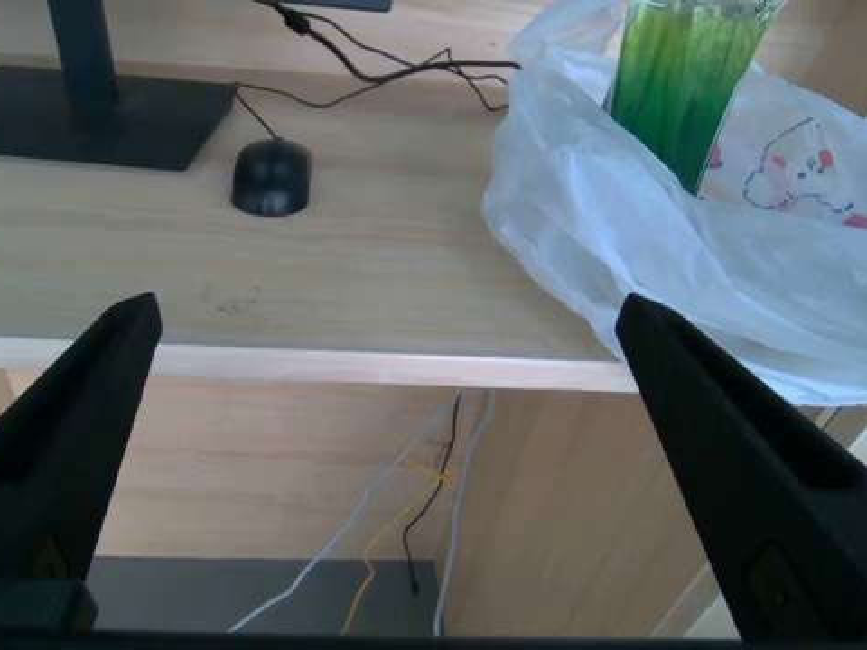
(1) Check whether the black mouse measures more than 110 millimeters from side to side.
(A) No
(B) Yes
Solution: A
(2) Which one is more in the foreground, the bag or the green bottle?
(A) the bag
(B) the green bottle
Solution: A
